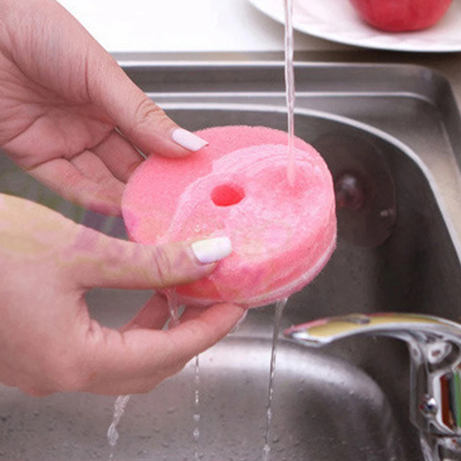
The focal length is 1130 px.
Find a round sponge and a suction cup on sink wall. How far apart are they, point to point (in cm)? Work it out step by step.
Round sponge: pixel (239, 212), depth ≈ 46.8 cm
Suction cup on sink wall: pixel (360, 188), depth ≈ 58.6 cm
Offset across the image ≈ 6.5 cm
Depth offset = 58.6 - 46.8 = 11.8 cm
Total distance = √(offset across the image² + depth offset²) = √(6.5² + 11.8²) = 13.5 cm
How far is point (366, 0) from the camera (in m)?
0.60
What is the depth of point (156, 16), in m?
0.65
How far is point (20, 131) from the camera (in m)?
0.55
